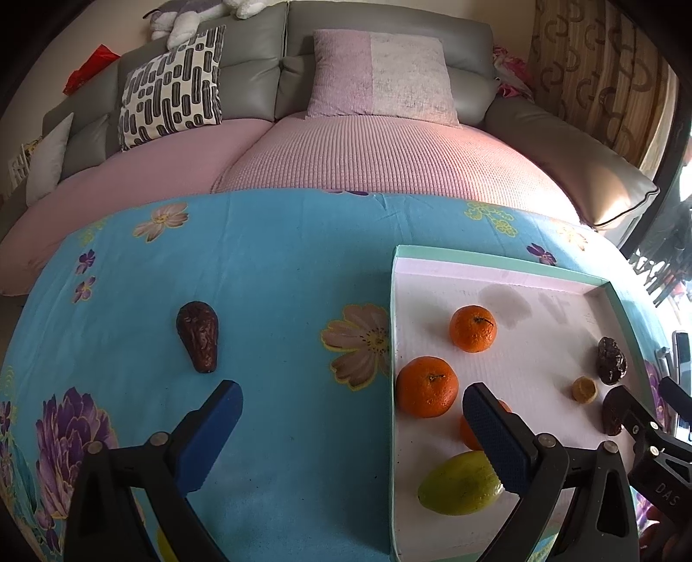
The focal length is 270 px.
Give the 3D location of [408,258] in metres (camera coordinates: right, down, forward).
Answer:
(0.051, -0.040, 0.224)

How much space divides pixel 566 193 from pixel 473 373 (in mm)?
562

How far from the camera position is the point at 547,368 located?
0.180 meters

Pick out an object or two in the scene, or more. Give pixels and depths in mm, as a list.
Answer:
- floral cloth (277, 268): 235 mm

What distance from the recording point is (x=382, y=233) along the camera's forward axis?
268mm

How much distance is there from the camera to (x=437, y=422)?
6.23 inches

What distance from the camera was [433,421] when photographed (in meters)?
0.159

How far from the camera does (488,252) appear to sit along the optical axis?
26.2 cm

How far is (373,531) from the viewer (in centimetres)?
11.6

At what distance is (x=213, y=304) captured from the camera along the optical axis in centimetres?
20.8

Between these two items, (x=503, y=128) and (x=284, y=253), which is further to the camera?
(x=503, y=128)

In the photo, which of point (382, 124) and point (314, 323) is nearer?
point (314, 323)

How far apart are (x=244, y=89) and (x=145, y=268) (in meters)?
0.756

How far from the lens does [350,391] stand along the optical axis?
0.173m

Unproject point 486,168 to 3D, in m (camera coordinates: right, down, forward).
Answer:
(0.252, -0.254, 0.399)

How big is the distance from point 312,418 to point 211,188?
0.428 metres

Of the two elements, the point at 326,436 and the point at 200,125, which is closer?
the point at 326,436

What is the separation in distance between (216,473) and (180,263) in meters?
0.204
